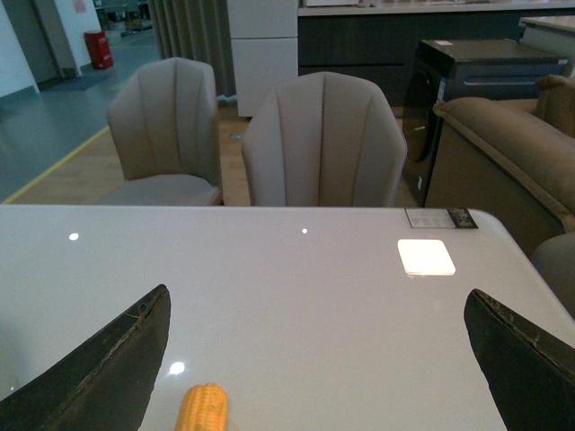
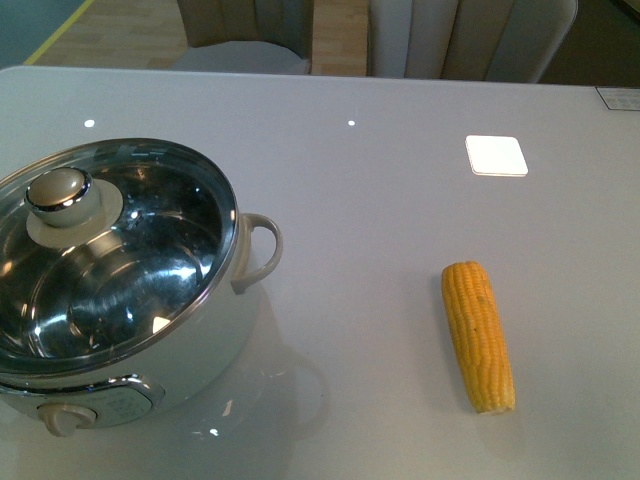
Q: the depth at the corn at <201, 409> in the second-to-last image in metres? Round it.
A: Approximately 0.36 meters.
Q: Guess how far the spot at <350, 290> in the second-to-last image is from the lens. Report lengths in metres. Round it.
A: That's 0.59 meters.
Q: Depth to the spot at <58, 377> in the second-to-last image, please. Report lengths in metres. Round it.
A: Looks like 0.07 meters.
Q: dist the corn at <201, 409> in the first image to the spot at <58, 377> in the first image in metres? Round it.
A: It comes to 0.34 meters.
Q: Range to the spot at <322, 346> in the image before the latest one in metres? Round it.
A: I'd say 0.50 meters.
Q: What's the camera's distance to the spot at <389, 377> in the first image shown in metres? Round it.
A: It's roughly 0.46 meters from the lens.
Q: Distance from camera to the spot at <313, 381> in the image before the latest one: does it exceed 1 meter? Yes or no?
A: no
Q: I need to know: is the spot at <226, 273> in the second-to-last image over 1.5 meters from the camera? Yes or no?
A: no
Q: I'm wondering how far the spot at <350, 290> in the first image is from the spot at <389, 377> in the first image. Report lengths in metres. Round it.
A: I get 0.16 meters.
